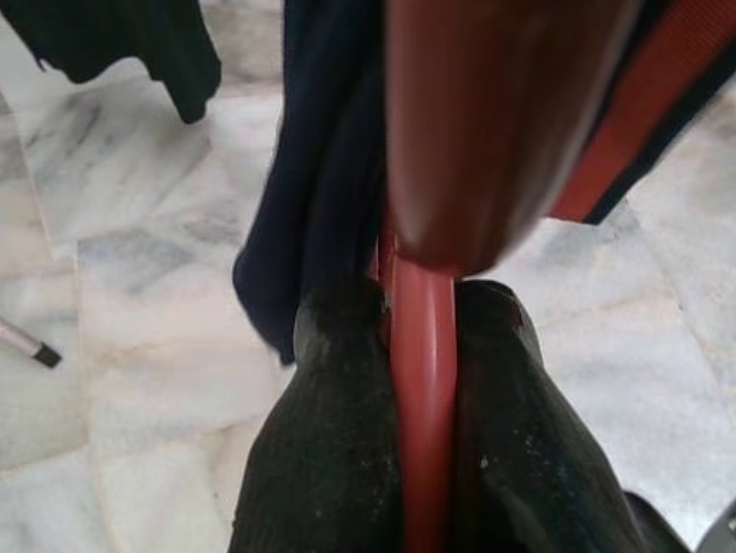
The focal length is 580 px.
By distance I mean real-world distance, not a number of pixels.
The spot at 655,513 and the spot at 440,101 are 73 cm apart.
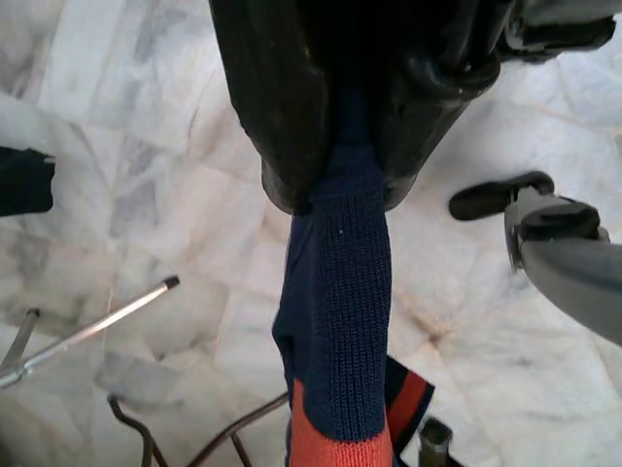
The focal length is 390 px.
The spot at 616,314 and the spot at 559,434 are 83 cm apart.
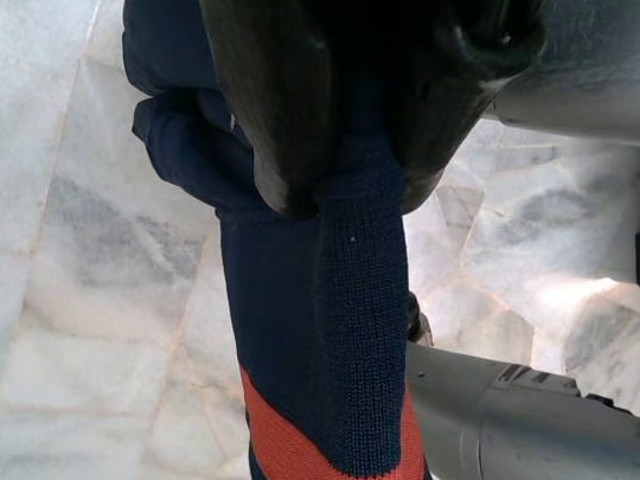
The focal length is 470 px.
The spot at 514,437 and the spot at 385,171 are 27 cm apart.
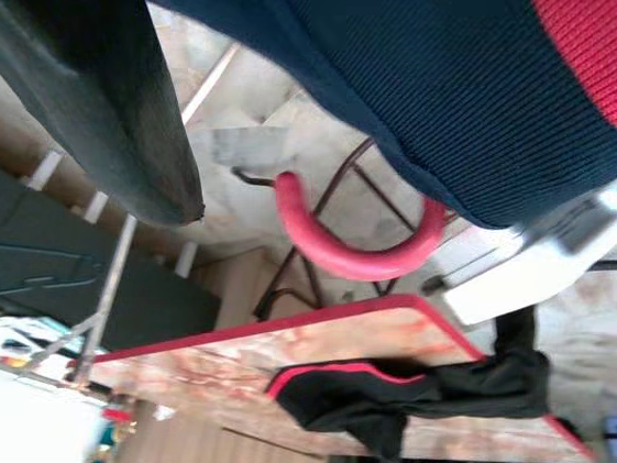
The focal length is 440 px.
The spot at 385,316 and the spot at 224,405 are 62 cm apart.
